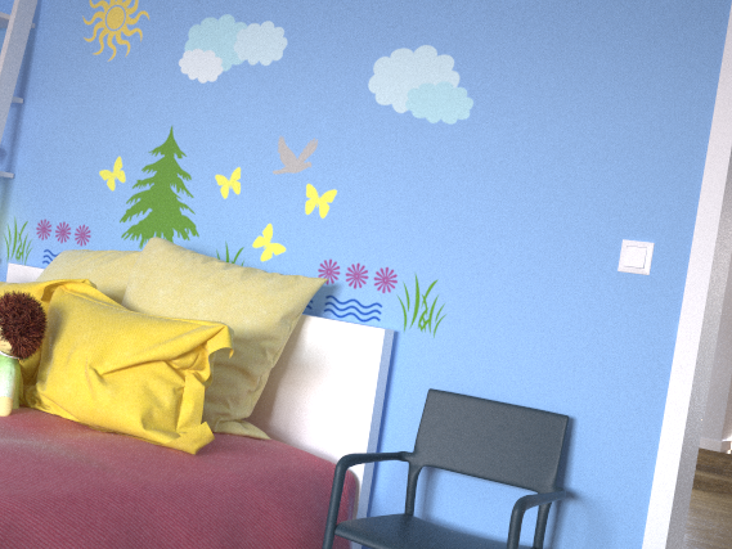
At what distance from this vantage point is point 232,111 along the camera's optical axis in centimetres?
356

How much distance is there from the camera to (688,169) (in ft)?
9.21

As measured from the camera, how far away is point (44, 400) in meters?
2.88

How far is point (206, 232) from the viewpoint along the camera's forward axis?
3581 mm

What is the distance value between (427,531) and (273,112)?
1.37 meters

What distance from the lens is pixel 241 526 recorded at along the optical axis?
2.61 m

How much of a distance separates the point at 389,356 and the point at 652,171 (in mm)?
855

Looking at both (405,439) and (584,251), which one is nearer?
(584,251)

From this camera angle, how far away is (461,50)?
3.16 m

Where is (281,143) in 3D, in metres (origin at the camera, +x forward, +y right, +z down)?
(3.45, -0.26, -0.40)

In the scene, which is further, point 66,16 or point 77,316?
point 66,16

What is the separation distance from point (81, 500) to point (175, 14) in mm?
1952

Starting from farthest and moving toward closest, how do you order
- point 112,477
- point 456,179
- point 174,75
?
point 174,75 → point 456,179 → point 112,477

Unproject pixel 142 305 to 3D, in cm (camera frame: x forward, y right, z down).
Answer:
(318, -63, 9)

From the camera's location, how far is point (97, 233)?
12.6ft

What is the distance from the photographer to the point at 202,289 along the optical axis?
3.15 meters

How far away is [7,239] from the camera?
407cm

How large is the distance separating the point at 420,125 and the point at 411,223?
0.27m

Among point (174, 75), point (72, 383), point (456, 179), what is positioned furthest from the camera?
point (174, 75)

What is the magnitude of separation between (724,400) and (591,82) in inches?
252

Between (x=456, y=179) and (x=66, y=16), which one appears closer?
(x=456, y=179)

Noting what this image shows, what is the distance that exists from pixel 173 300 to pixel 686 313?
1.36 metres

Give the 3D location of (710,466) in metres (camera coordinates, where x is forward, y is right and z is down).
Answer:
(8.81, 2.64, 1.47)
